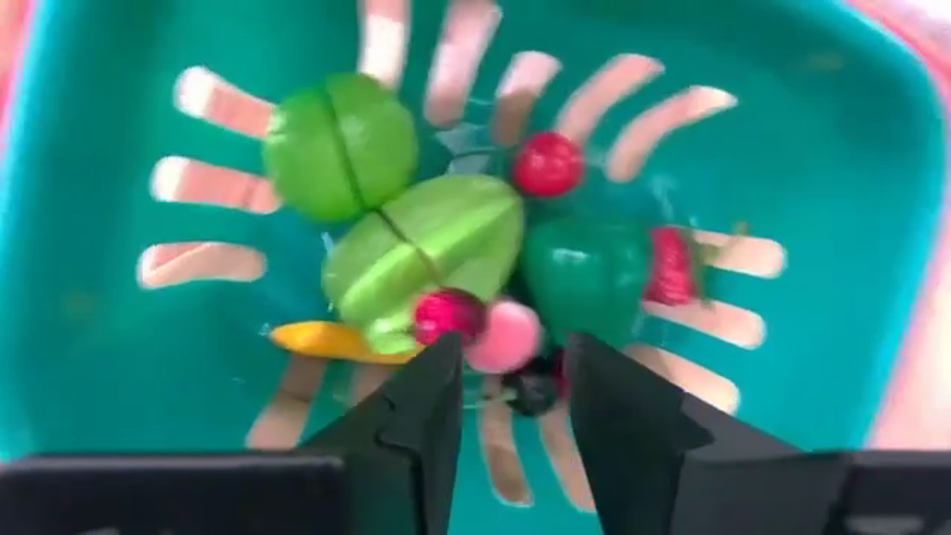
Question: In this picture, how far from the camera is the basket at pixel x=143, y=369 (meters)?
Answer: Around 0.141 meters.

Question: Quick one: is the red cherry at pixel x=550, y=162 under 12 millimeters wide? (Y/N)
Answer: N

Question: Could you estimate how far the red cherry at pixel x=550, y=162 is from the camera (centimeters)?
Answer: Close to 17.9 centimeters.

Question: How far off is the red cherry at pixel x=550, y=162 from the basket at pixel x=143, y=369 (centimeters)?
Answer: 14.9 centimeters

